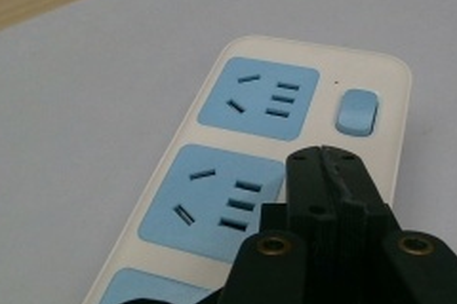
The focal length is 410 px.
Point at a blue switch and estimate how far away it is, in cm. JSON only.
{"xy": [357, 113], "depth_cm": 13.0}
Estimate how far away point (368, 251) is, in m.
0.080
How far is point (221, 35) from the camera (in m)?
0.205
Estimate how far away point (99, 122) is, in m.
0.176
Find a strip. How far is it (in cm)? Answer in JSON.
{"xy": [250, 152], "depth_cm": 12.5}
